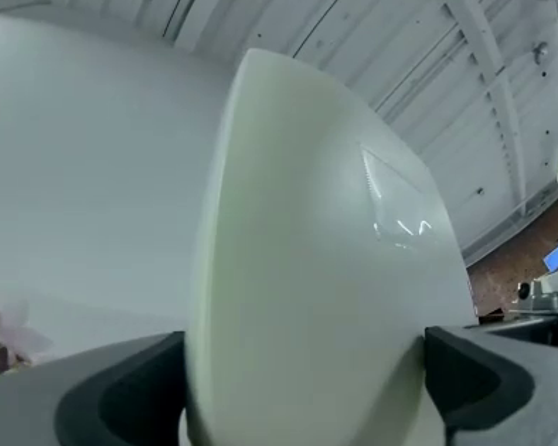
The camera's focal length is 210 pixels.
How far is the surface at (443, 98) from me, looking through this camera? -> 138.0 cm
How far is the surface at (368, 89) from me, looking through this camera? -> 135.6 cm
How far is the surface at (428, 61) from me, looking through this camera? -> 116.1 cm
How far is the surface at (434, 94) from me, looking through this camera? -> 136.0 cm
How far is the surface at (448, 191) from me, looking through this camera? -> 229.2 cm
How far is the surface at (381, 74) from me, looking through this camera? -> 126.4 cm
